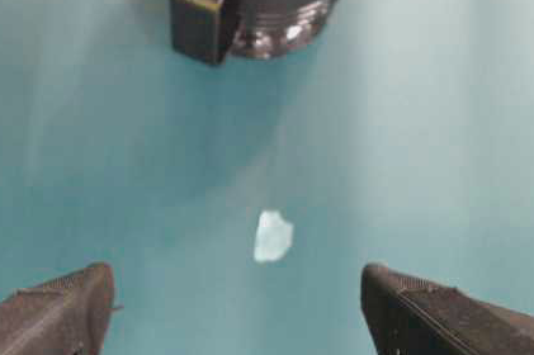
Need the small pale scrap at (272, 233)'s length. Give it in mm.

18 millimetres.

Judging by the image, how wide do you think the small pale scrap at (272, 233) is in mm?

13 millimetres.

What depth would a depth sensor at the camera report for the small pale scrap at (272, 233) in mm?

275 millimetres.

